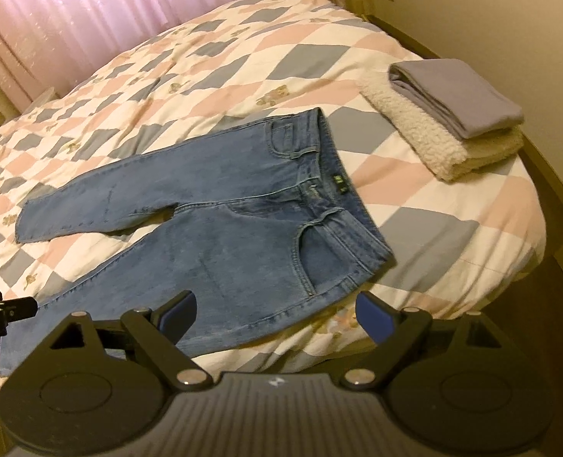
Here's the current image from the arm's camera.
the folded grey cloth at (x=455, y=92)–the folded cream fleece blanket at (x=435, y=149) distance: 11.1 cm
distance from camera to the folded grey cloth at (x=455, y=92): 37.4 cm
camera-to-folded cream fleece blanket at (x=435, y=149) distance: 40.6 cm
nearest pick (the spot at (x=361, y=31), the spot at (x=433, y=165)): the spot at (x=433, y=165)
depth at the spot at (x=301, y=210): 44.1 cm
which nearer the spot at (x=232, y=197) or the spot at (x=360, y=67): the spot at (x=232, y=197)
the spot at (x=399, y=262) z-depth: 36.2 cm
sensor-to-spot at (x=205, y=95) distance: 69.8 cm
